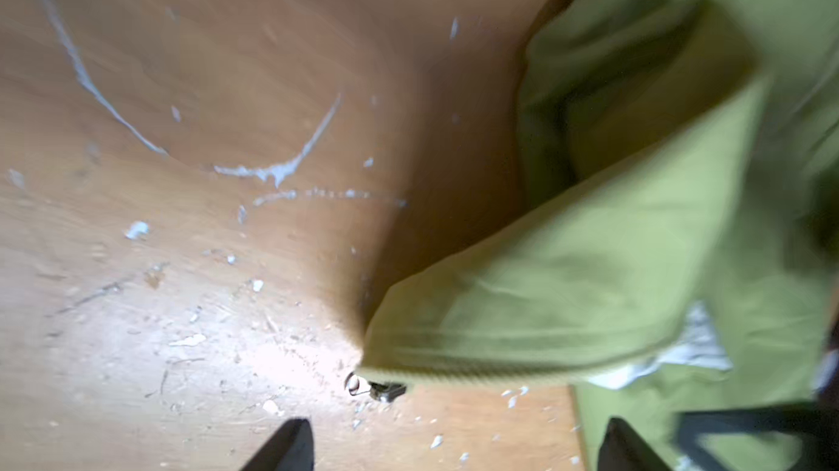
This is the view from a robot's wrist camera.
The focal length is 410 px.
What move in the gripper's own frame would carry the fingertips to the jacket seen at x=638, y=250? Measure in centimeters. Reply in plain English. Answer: In the end effector's own frame, reaching the jacket seen at x=638, y=250 takes a move of 7.1 centimeters to the right, 0.7 centimeters up and 6.8 centimeters forward.
